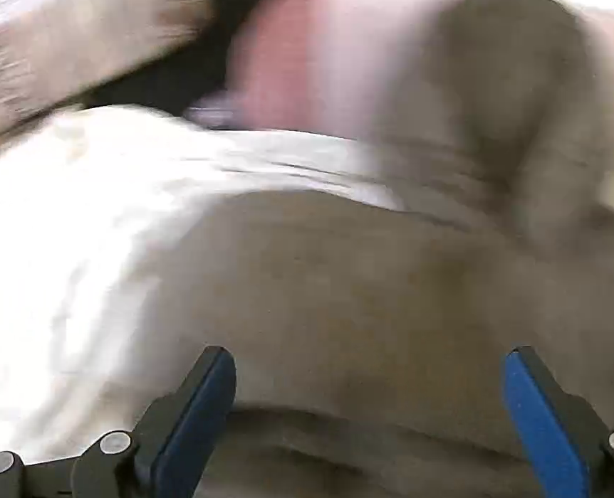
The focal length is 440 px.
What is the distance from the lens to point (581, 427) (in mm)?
70

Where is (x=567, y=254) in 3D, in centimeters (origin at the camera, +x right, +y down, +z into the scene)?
(22.0, 0.6, 32.7)

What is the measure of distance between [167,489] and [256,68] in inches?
20.60

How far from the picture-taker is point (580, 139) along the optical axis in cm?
35.5

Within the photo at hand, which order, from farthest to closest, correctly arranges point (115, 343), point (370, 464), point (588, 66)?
point (588, 66) > point (115, 343) > point (370, 464)

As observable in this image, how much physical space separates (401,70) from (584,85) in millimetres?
196

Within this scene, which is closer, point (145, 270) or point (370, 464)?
point (370, 464)

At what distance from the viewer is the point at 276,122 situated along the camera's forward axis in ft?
1.67

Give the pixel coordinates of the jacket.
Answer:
(410, 302)

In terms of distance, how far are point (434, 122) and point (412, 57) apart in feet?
0.20

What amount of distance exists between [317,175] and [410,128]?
14.4 centimetres

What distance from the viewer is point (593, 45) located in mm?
364

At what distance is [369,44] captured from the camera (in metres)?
0.47

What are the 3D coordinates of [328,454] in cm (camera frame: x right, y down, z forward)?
(0.8, 10.4, 20.5)

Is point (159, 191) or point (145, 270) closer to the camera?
point (145, 270)

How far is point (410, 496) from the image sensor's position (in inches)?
7.49

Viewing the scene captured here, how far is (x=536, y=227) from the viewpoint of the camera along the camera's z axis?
0.35m

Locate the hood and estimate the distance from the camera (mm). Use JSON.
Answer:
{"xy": [503, 82], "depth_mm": 407}

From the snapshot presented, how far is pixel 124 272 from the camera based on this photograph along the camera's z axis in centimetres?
37.2
